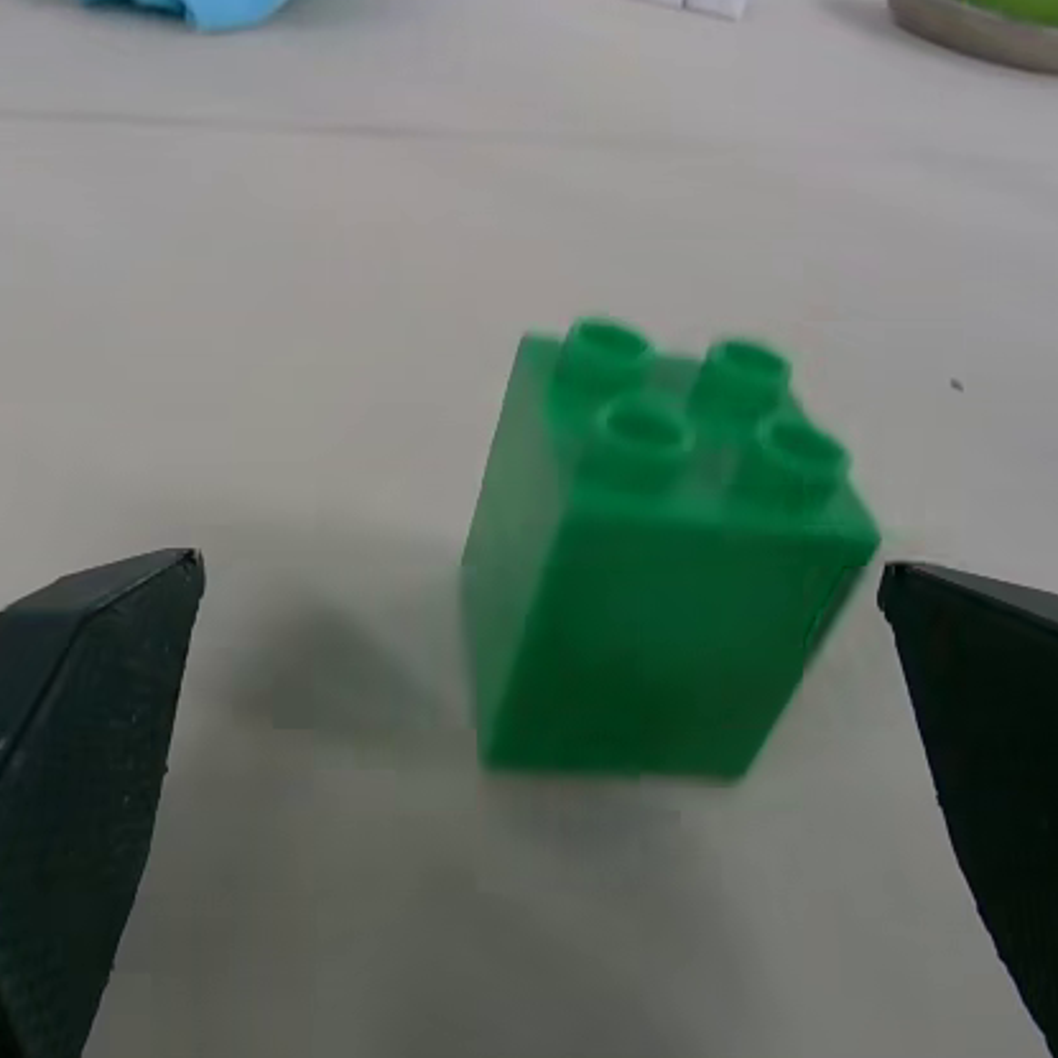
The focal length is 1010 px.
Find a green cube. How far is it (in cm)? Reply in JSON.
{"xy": [664, 557], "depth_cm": 9.6}
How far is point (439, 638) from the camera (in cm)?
12.3
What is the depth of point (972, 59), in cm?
45.7
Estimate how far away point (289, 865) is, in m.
0.095
